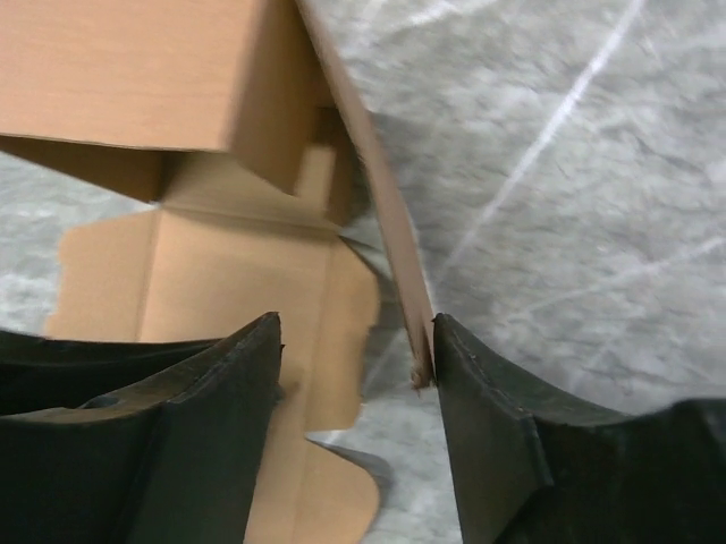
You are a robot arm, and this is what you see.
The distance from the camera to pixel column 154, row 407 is seventy-one millimetres.
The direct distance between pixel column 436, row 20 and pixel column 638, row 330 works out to one hundred sixty-eight millimetres.
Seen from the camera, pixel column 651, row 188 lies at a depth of one hundred eighty-eight millimetres.
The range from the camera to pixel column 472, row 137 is two hundred five millimetres.
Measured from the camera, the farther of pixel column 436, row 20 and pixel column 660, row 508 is pixel column 436, row 20.
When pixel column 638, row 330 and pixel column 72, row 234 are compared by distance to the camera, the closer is pixel column 638, row 330.
